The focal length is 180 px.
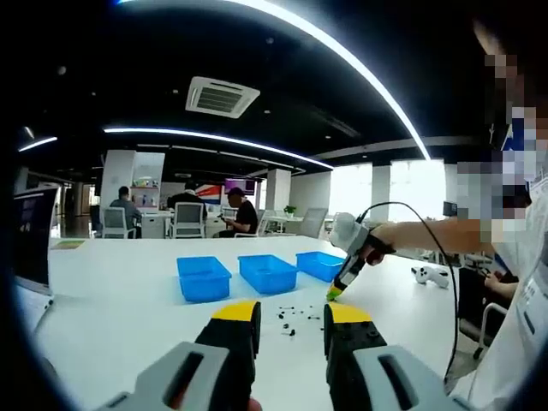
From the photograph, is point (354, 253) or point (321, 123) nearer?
point (354, 253)

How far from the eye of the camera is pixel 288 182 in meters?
5.165

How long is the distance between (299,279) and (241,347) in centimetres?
49.4

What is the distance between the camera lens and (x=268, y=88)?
6.553 feet

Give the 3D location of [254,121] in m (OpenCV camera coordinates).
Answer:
(-0.603, -1.814, 2.925)

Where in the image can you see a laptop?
[30,248]

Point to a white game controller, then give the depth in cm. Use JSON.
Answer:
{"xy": [428, 276], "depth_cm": 44.2}

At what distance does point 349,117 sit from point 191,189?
112.10 inches

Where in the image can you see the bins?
(267, 273)

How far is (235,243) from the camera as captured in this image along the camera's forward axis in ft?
3.312

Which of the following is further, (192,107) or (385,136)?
(385,136)

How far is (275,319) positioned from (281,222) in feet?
11.967

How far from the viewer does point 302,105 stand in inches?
95.44

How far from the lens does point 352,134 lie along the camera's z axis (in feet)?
10.632

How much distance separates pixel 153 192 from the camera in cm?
291.4

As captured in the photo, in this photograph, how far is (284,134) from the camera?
3.469m

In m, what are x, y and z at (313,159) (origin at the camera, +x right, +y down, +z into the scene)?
(0.689, -1.594, 4.556)

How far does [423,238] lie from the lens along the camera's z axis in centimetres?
28.2

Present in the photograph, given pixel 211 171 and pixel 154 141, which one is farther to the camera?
pixel 211 171

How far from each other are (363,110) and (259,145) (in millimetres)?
2316
